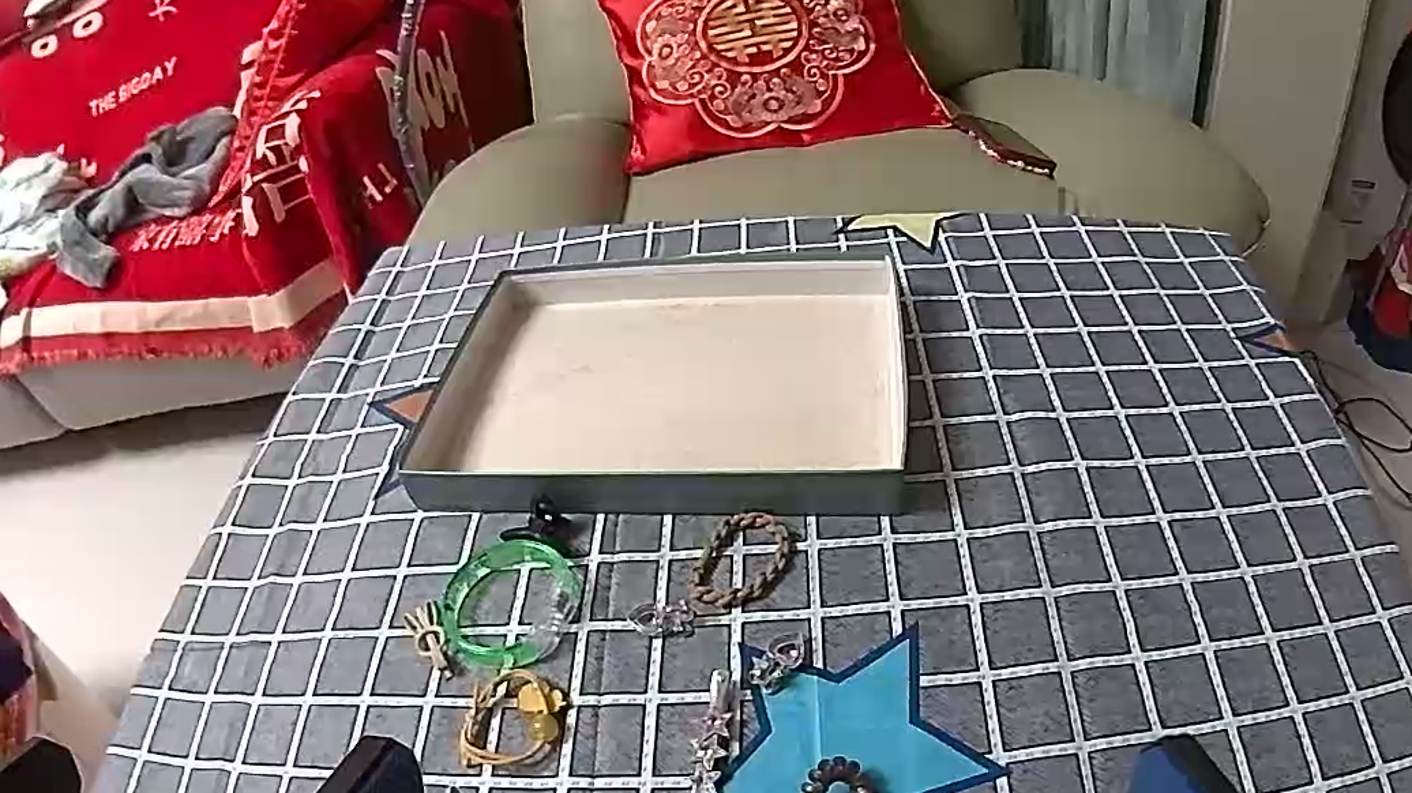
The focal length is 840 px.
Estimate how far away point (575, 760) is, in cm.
37.0
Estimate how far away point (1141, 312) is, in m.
0.558
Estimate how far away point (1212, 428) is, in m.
0.476
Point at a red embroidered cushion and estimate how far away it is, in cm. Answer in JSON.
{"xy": [768, 40], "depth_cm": 97.2}
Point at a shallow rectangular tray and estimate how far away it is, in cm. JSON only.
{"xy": [738, 384], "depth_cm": 52.9}
